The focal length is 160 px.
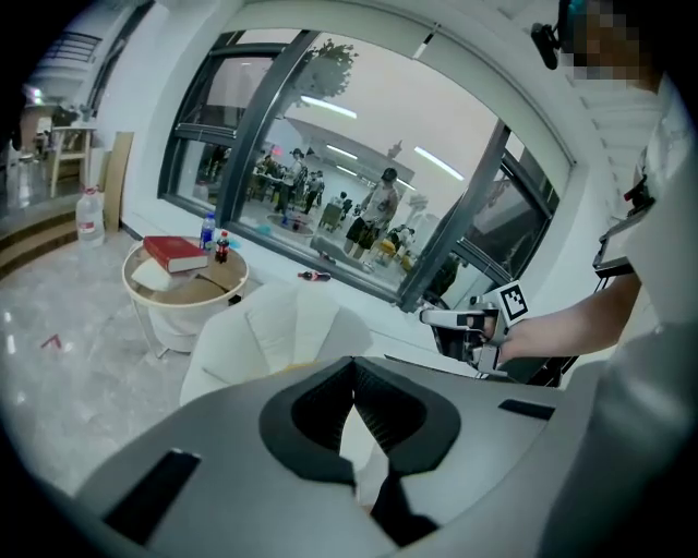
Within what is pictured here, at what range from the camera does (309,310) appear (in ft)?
2.238

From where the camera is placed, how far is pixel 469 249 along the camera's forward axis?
934mm

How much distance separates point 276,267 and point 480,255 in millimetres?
1335

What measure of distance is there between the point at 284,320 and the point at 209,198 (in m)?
1.192

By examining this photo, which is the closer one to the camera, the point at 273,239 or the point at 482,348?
the point at 482,348

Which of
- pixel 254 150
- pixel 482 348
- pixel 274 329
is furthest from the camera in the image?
pixel 254 150

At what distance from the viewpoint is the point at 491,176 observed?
726mm

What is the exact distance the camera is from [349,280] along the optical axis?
1.051 m

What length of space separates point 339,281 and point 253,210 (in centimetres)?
85.8

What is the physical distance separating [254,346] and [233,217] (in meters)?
0.999

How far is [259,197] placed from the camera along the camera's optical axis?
104.2 cm

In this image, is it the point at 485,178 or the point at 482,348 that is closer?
the point at 482,348

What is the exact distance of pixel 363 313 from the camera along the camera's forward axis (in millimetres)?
918

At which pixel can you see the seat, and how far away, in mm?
(274,328), 593 mm

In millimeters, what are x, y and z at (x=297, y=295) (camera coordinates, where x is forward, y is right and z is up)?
(665, -233, -78)

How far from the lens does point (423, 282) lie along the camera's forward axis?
0.991 m

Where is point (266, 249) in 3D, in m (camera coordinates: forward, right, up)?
(1.008, -0.572, 0.190)

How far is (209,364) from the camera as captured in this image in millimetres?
371
